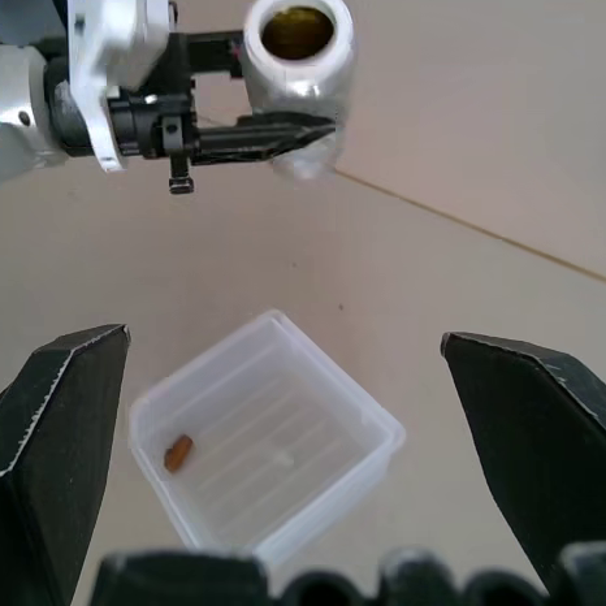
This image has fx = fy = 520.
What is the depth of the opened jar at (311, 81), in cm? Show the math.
Real span ≈ 4.7 cm
Opposite edges: (243, 75), (350, 85)
Span in pixels = sqrt((350 - 243)^2 + (85 - 75)^2) = 107 px
Depth = focal length * real span / span in pixels = 520 * 4.7 / 107 = 22.8 cm
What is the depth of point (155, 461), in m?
0.28
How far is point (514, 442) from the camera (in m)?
0.08
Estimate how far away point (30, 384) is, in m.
0.07
